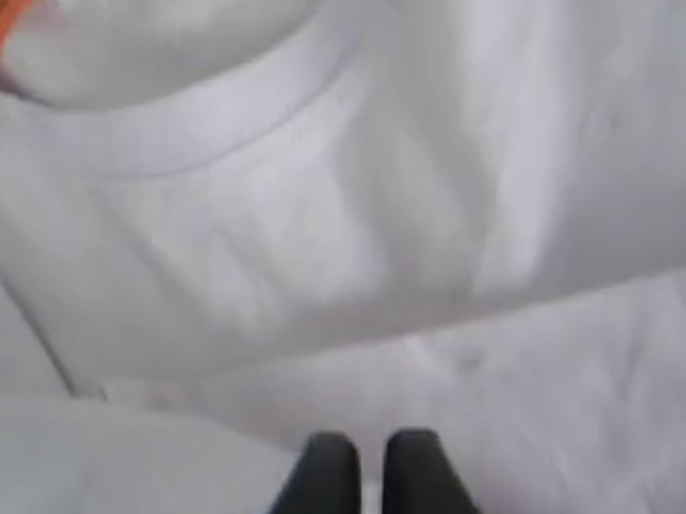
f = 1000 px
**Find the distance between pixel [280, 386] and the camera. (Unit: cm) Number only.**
21.7

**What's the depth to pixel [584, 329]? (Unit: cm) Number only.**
18.5

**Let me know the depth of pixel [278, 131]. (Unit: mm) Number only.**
219

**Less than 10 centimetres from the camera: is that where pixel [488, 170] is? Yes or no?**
no

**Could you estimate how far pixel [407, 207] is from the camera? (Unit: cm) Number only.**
20.5

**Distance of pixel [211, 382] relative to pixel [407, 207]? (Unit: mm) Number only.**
61

